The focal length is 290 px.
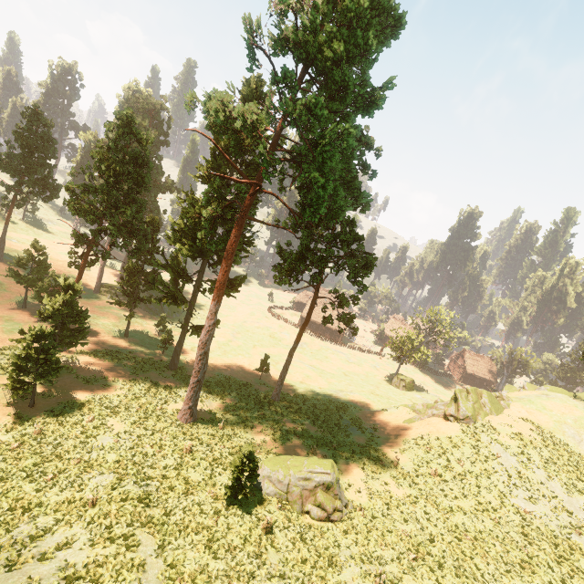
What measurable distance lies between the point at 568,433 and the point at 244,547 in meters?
32.7

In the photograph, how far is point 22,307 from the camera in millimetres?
37156

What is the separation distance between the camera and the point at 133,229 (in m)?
30.4

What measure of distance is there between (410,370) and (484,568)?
54354mm

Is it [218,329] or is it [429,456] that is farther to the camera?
[218,329]

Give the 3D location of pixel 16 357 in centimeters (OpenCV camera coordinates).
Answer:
(-1858, 441, 1972)

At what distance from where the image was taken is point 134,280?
1420 inches

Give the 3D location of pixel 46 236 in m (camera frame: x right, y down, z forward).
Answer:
(-55.74, -12.51, 66.19)

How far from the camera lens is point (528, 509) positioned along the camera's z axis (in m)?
19.5

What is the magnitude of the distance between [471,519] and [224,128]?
33170 mm

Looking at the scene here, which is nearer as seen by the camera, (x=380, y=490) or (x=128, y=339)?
(x=380, y=490)

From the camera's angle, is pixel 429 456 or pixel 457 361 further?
pixel 457 361

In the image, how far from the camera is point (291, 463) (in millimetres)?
19453

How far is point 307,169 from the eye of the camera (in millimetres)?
22625

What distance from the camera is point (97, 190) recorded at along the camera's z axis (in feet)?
87.7

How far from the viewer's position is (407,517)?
18828 mm

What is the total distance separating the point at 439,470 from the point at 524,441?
826cm

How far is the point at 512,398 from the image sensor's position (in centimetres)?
3384

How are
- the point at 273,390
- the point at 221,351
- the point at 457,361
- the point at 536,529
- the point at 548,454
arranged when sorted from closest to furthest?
the point at 536,529, the point at 548,454, the point at 273,390, the point at 221,351, the point at 457,361

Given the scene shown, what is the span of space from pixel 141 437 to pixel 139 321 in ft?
99.1

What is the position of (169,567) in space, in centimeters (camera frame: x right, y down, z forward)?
(-498, 1116, 1184)

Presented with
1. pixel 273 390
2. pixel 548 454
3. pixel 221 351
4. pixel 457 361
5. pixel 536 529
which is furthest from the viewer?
pixel 457 361

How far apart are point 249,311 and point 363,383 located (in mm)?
31953
